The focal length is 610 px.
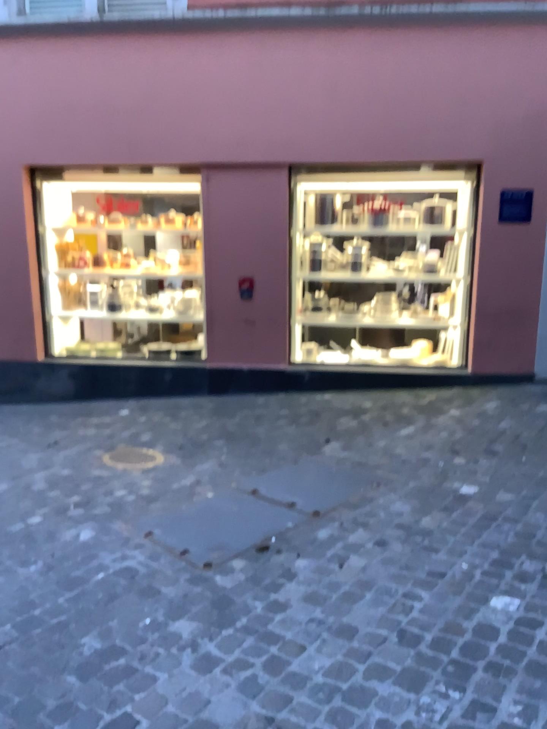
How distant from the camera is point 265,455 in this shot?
4219 millimetres

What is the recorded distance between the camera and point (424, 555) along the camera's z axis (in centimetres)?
263

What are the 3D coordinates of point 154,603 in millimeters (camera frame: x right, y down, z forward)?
(-460, 960, 2371)

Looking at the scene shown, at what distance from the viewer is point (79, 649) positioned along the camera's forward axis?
6.91 feet

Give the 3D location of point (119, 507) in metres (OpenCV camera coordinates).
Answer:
(-0.85, 0.84, 3.40)

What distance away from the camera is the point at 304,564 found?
2.63 metres

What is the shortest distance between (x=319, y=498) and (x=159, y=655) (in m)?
1.50

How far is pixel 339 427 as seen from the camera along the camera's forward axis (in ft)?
15.8

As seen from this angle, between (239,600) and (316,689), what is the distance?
602 millimetres

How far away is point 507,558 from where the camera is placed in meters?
2.55

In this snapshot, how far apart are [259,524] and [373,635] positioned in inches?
43.3

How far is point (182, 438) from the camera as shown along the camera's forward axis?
15.6 feet

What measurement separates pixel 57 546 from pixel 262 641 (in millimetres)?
1305

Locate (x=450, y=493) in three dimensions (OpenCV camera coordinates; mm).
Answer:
(967, 741, 3324)

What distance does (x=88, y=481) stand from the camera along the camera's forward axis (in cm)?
386

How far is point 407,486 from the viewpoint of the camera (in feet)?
11.3
